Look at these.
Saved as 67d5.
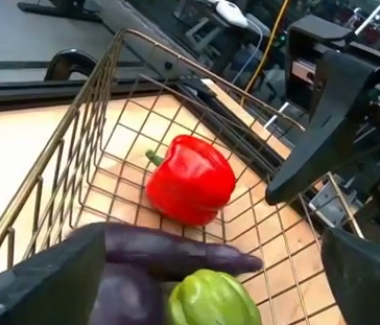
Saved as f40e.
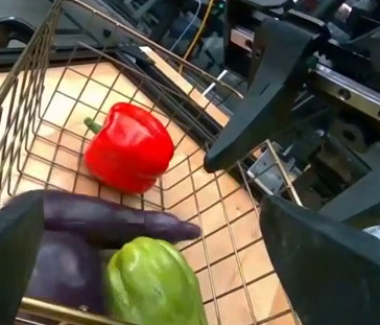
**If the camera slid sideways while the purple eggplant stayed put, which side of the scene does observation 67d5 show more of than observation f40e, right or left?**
Left.

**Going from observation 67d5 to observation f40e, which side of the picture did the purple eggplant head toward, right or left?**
Left.

